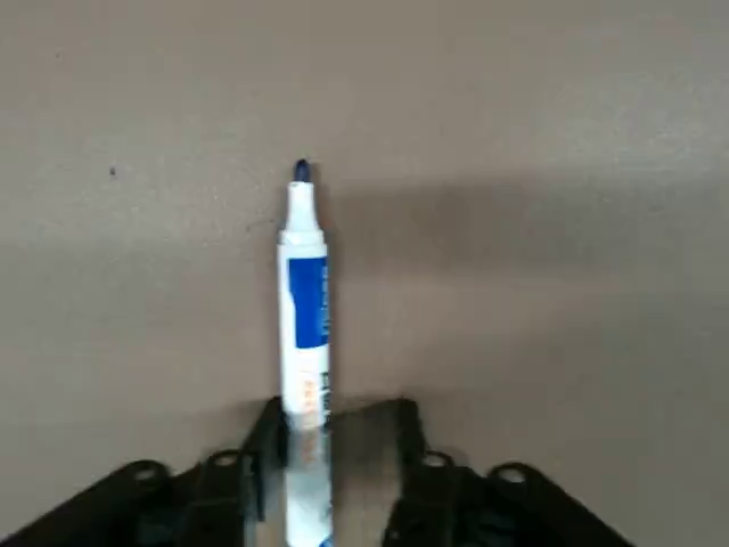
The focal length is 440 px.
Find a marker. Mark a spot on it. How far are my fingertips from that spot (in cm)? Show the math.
Where the fingertips would meet: pixel (343, 423), depth ≈ 15.6 cm
Marker: pixel (302, 247), depth ≈ 13.0 cm
Forward = object depth - fingertip depth = 13.0 - 15.6 = -2.6 cm
Right of the fingertips ≈ -1.0 cm
Down from the fingertips ≈ -6.0 cm
Distance = √(forward² + right² + down²) = √((-2.6)² + (-1.0)² + (-6.0)²) = 6.6 cm
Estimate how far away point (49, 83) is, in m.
0.140
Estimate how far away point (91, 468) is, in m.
0.158
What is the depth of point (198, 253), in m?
0.147
